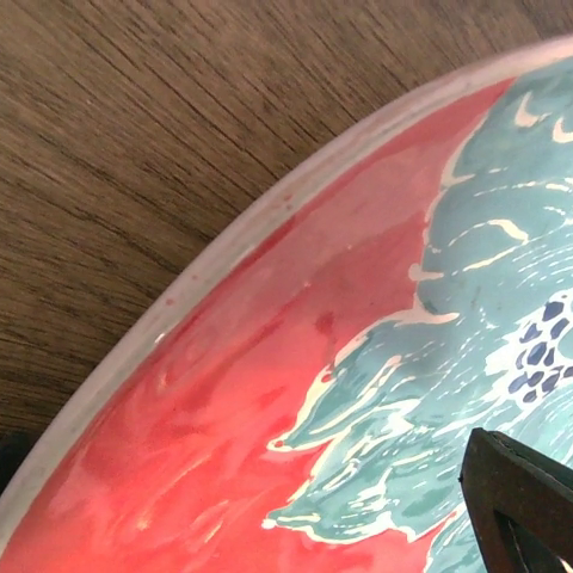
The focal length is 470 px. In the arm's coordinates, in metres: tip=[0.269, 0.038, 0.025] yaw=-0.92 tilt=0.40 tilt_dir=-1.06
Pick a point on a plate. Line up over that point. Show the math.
Plate: at (336, 358)
Spot straight below the gripper: (242, 451)
Offset right in the picture ≈ 0.021 m
Offset up in the picture ≈ 0.016 m
Picture right, in the arm's axes = (cos(yaw), sin(yaw)) = (cos(-0.92), sin(-0.92)) = (0.606, -0.796)
Picture up, in the arm's axes = (-sin(yaw), cos(yaw)) = (0.796, 0.606)
Move = offset right * picture right + offset up * picture up = 0.021 * (0.606, -0.796) + 0.016 * (0.796, 0.606) = (0.025, -0.007) m
Target = tip + move = (0.269, 0.038) + (0.025, -0.007) = (0.294, 0.031) m
Distance to move = sqrt(0.025^2 + (-0.007)^2) = 0.026 m
Lined up to begin with (within 0.02 m)? 0.026 >= 0.02, so no
